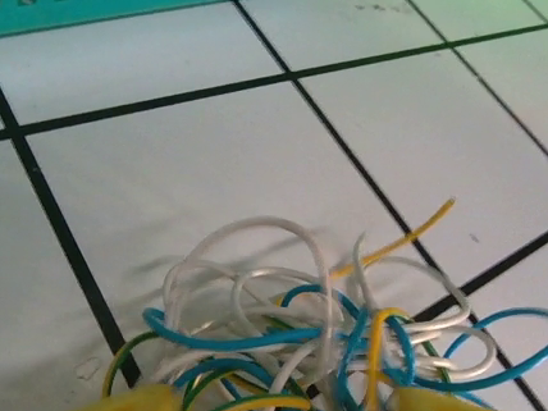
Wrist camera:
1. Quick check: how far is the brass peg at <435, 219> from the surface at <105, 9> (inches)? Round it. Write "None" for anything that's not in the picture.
None
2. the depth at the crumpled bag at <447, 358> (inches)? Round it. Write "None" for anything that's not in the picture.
None
3. does the surface at <325, 247> exceed 11 inches in distance from the camera
no
4. Depth-wise, the surface at <195, 398> or the surface at <193, 193>: which comes first?
the surface at <195, 398>
5. Range to the white tiled table at <187, 149> (inches)? Round it. Write "None" for anything that's not in the picture.
about 6 inches
